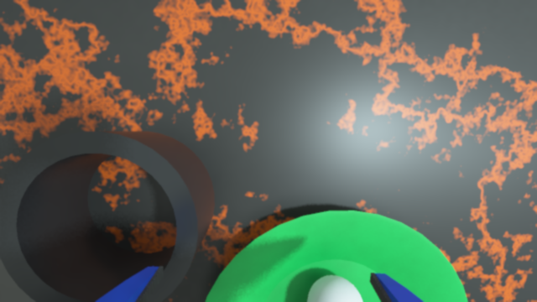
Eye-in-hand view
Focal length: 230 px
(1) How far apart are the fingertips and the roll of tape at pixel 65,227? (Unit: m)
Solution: 0.125
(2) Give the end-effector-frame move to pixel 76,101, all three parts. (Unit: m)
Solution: 0.127 left, then 0.081 up, then 0.059 forward
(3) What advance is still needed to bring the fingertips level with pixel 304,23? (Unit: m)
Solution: 0.074
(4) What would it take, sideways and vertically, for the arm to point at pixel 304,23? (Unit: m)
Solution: 0.025 right, then 0.133 up
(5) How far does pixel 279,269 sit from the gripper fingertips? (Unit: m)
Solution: 0.060
